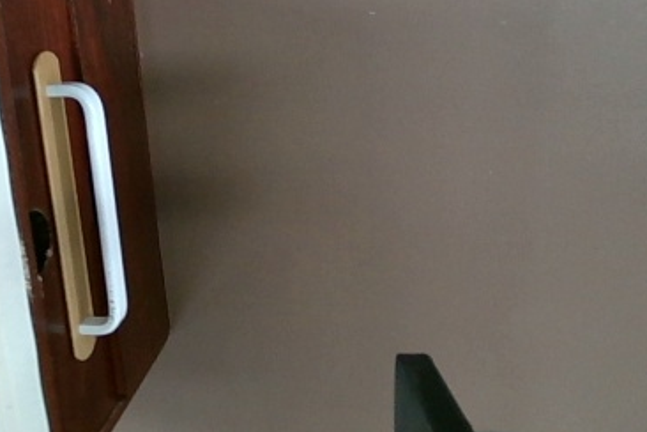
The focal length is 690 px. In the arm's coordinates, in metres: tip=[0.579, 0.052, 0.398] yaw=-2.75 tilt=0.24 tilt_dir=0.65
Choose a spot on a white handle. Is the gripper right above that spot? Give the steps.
White handle: at (103, 202)
Spot straight below the gripper: (338, 70)
Offset right in the image ≈ -0.131 m
Offset up in the image ≈ -0.061 m
Image right, in the arm's axes = (cos(yaw), sin(yaw)) = (cos(-2.75), sin(-2.75)) = (-0.924, -0.382)
Image up, in the arm's axes = (-sin(yaw), cos(yaw)) = (0.382, -0.924)
Move = offset right · image right + offset up · image up = -0.131 · (-0.924, -0.382) + (-0.061) · (0.382, -0.924) = (0.098, 0.106) m
Goal = tip + move = (0.579, 0.052) + (0.098, 0.106) = (0.677, 0.158) m
Length of the move = √(0.098² + 0.106²) = 0.144 m
Lined up (within 0.02 m)? 0.144 ≥ 0.02, so no
